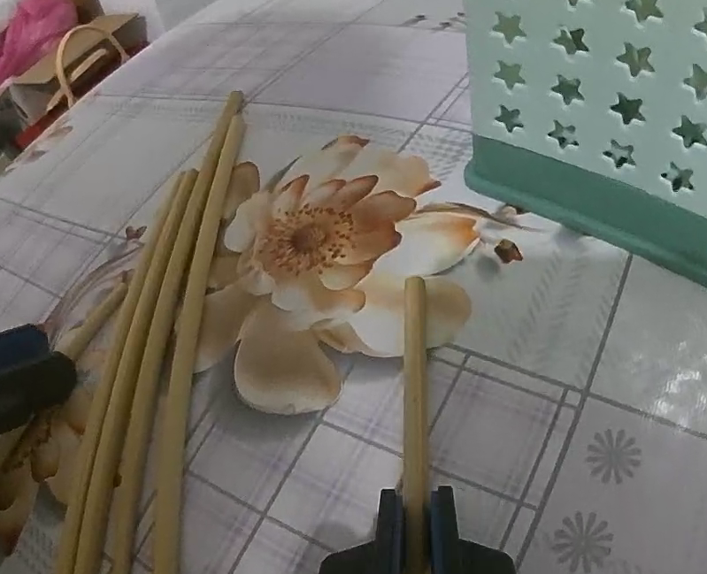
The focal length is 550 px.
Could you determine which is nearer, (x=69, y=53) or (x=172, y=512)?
(x=172, y=512)

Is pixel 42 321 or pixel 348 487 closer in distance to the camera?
pixel 348 487

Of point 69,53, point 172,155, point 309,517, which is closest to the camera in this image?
point 309,517

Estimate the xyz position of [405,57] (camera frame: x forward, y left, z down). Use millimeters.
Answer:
(273, -24, -124)

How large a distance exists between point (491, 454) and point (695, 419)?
57 millimetres

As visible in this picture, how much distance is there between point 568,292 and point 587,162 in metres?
0.041

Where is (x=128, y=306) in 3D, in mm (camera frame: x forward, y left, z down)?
(186, 82, 5)

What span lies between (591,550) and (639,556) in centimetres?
1.2

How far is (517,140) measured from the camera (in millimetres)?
166

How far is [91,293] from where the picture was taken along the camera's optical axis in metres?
0.201

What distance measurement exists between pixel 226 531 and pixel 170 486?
0.022 metres

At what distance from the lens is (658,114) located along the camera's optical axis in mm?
125

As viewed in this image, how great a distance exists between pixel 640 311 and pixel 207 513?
0.449ft

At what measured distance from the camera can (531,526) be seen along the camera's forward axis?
114mm

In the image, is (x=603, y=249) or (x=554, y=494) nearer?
(x=554, y=494)

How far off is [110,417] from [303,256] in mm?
83

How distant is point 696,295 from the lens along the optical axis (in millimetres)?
145

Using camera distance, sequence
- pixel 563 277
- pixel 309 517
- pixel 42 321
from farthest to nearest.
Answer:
pixel 42 321
pixel 563 277
pixel 309 517

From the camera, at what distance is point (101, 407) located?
16.3 centimetres

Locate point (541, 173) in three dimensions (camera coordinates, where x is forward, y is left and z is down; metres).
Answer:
(0.168, -0.060, -0.039)

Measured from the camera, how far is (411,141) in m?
0.218

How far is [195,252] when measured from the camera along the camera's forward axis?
19.6 centimetres

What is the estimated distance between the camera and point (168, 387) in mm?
163
